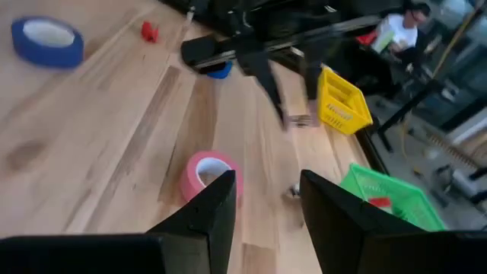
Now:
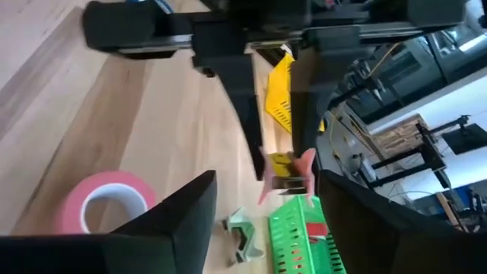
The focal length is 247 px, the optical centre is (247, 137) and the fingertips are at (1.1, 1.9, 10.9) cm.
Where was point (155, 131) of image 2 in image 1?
[229, 132]
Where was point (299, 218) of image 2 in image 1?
[359, 191]
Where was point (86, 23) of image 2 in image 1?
[182, 51]
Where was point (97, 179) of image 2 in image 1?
[199, 154]
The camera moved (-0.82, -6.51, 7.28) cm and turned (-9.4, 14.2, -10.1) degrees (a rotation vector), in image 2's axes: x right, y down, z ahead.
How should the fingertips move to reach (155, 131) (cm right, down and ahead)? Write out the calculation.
In image 1: (229, 132)
Lens distortion: small
Without the rotation = (229, 132) rotated by (9.4, -14.2, 10.1) degrees = (169, 81)
Shift in y = 81 - 131 = -50 px
Pixels from centre = 81 - 137 = -56 px
Depth = (focal length * move down - pixels from centre * move ahead) / shift = (247 * (-6.51) - (-56) * 7.28) / (-50) = (-1607.97 - (-407.68)) / (-50) = -1200.29 / (-50) = 24.0 cm
Right of the camera = (x - centre x) * depth / focal length = (155 - 247) * 24.0 / 247 = -8.9 cm
Down from the camera = (y - centre y) * depth / focal length = (131 - 137) * 24.0 / 247 = -0.6 cm
Offset = (right, down, depth) - fingertips = (-8.9, -0.6, 24.0) - (1.1, 1.9, 10.9) = (-10.0, -2.5, 13.1) cm
Between the fingers? no
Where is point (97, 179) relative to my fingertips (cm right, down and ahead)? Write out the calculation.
In image 1: (199, 154)
Lens distortion: small
Without the rotation = (199, 154) rotated by (9.4, -14.2, 10.1) degrees = (132, 98)
Shift in y = 98 - 179 = -81 px
Pixels from centre = 98 - 137 = -39 px
Depth = (focal length * move down - pixels from centre * move ahead) / shift = (247 * (-6.51) - (-39) * 7.28) / (-81) = (-1607.97 - (-283.92)) / (-81) = -1324.05 / (-81) = 16.3 cm
Right of the camera = (x - centre x) * depth / focal length = (97 - 247) * 16.3 / 247 = -9.9 cm
Down from the camera = (y - centre y) * depth / focal length = (179 - 137) * 16.3 / 247 = 2.8 cm
Offset = (right, down, depth) - fingertips = (-9.9, 2.8, 16.3) - (1.1, 1.9, 10.9) = (-11.0, 0.9, 5.4) cm
Between the fingers? no
